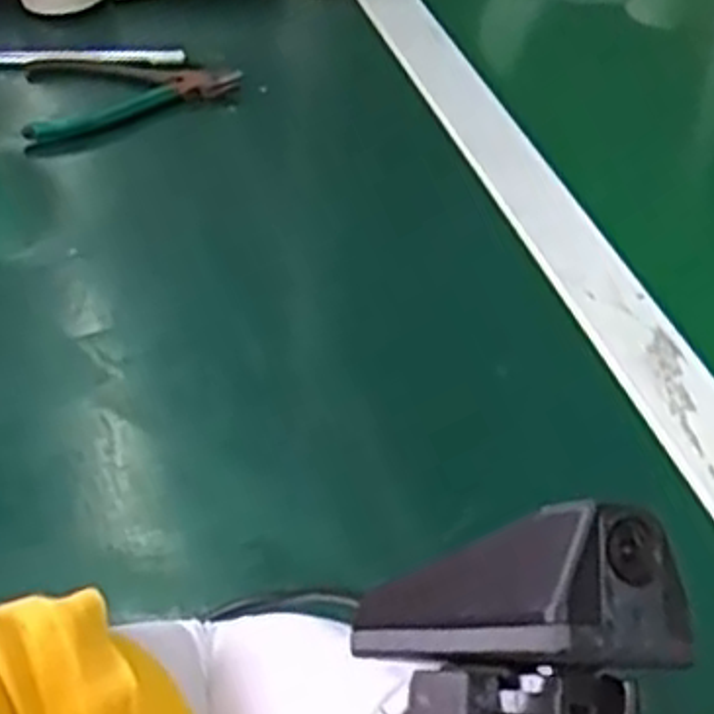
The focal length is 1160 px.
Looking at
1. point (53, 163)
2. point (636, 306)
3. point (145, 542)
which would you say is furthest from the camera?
point (53, 163)

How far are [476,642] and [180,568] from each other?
24.4 cm

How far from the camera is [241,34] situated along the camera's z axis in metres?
0.766

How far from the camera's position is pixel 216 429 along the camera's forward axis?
478 mm

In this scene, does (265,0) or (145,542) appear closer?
(145,542)

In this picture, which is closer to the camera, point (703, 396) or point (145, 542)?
point (145, 542)

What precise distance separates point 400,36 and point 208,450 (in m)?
0.368

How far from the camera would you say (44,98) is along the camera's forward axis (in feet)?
2.139

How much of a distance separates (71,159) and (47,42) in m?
0.115

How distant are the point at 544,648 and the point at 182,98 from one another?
0.512 metres

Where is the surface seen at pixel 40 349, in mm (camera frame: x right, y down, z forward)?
(-139, -4, 512)

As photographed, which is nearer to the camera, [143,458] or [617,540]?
[617,540]

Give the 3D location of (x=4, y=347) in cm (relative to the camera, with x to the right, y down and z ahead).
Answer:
(-15.5, -0.5, 51.5)

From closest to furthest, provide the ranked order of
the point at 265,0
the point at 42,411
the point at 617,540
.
the point at 617,540 < the point at 42,411 < the point at 265,0

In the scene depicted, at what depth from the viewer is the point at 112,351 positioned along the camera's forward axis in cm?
51.1

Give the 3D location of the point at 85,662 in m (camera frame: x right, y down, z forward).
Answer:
(-0.060, 0.067, 0.261)

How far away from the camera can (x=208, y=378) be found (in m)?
0.505

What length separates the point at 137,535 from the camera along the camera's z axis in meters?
0.442

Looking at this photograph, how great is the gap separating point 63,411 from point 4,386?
0.031 m

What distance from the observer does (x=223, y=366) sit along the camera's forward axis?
0.508 meters

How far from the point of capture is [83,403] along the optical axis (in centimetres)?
49.0

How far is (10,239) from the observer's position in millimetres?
565

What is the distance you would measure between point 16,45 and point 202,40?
133mm
